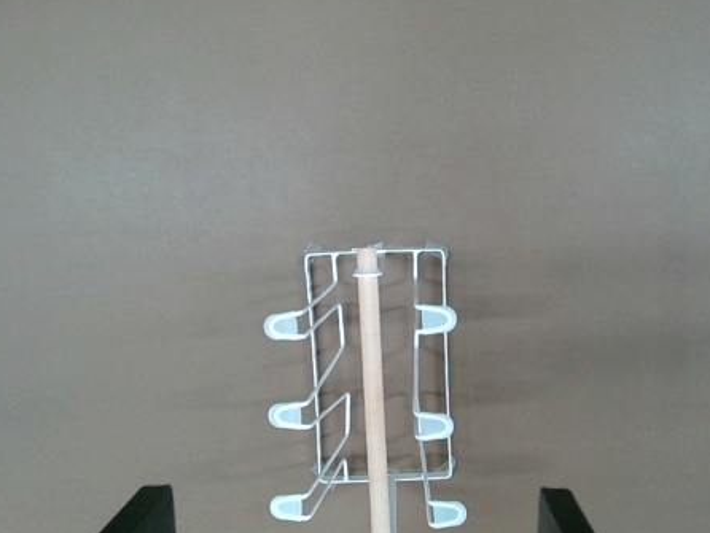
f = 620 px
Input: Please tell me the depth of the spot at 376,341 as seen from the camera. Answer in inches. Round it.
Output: ~17 inches.
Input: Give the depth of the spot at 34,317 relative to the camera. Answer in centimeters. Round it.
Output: ~62 centimeters.
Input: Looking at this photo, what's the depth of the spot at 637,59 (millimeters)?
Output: ~553 millimeters.
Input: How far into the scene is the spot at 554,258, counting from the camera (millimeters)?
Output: ~576 millimeters.
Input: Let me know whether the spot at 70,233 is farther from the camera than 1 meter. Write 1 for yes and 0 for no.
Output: 0
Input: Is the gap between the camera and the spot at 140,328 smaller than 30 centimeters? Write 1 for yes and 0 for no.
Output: 0
